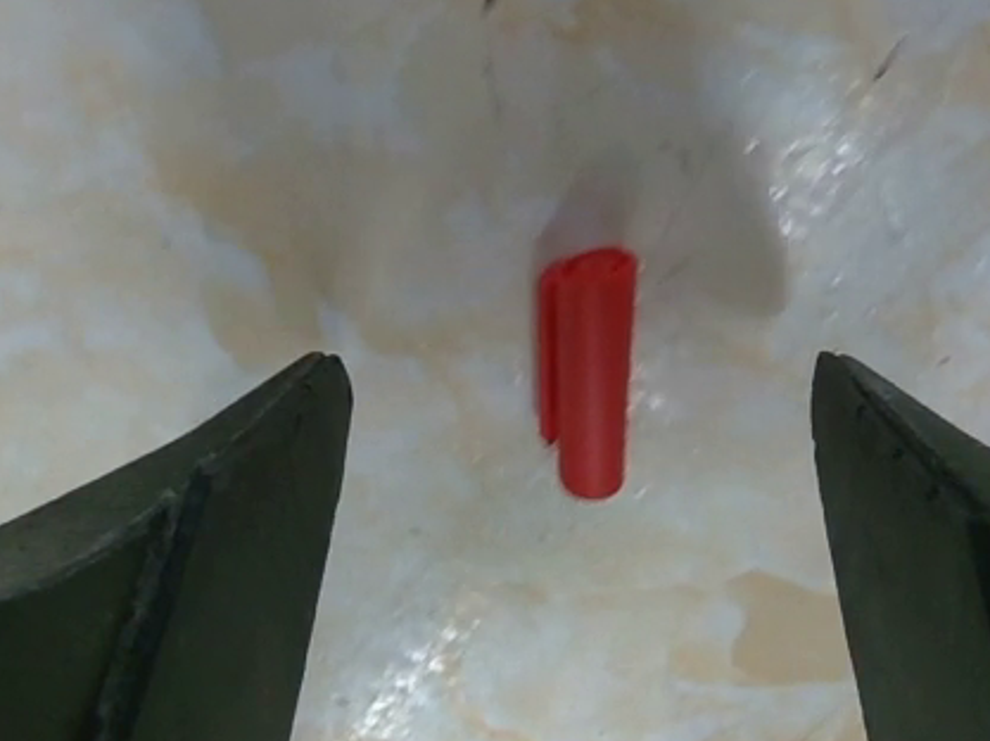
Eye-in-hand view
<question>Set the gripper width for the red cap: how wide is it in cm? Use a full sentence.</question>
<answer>Measured across, the red cap comes to 1.5 cm.</answer>
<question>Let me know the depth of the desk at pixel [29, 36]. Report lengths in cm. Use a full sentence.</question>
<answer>The distance between the lens and the desk is 13.6 cm.</answer>
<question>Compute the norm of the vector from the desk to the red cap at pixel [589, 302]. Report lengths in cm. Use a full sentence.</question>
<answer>The direct distance between the desk and the red cap works out to 8.4 cm.</answer>
